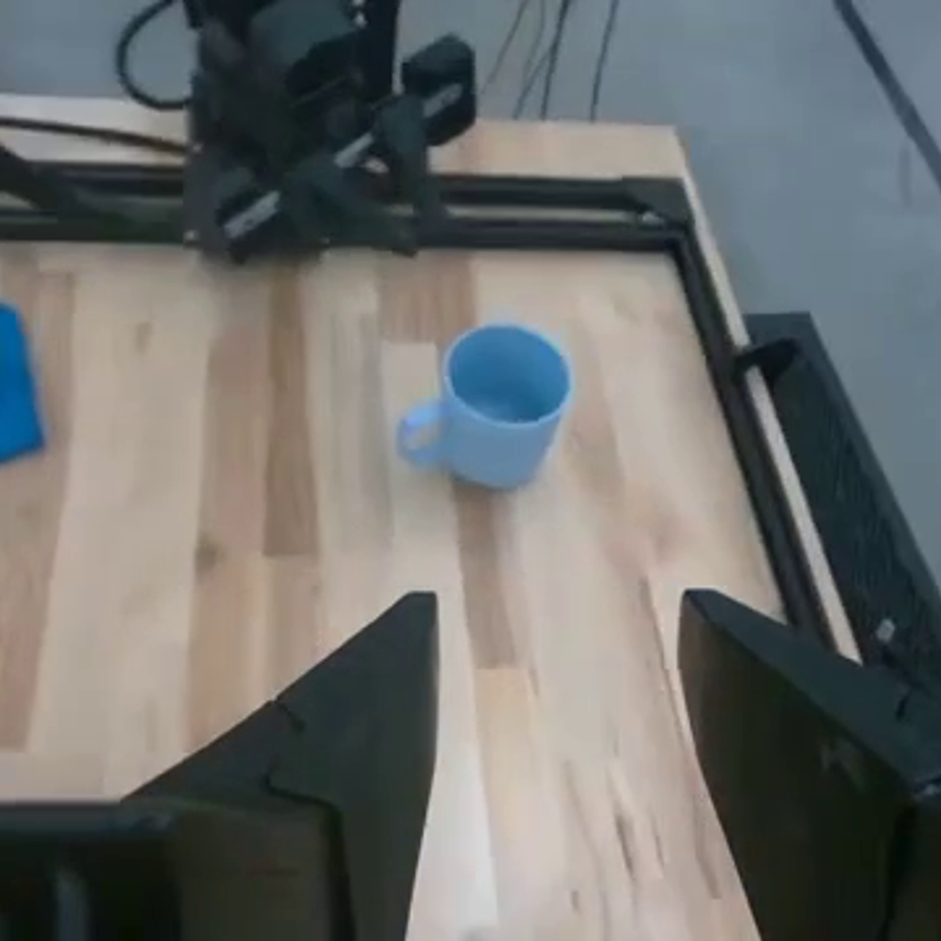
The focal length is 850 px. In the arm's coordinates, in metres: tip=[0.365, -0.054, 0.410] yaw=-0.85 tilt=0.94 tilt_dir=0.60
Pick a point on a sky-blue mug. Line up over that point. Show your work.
Sky-blue mug: at (479, 432)
Where the gripper would land: (369, 917)
Offset right in the image: about 0.047 m
Offset up in the image: about 0.278 m
Image right, in the arm's axes = (cos(yaw), sin(yaw)) = (cos(-0.85), sin(-0.85)) = (0.660, -0.751)
Image up, in the arm's axes = (-sin(yaw), cos(yaw)) = (0.751, 0.660)
Move = offset right * image right + offset up * image up = 0.047 * (0.660, -0.751) + 0.278 * (0.751, 0.660) = (0.240, 0.148) m
New position = tip + move = (0.365, -0.054) + (0.240, 0.148) = (0.605, 0.094) m
Distance to move = sqrt(0.240^2 + 0.148^2) = 0.282 m
Lined up before moving (within 0.02 m)? 0.282 >= 0.02, so no
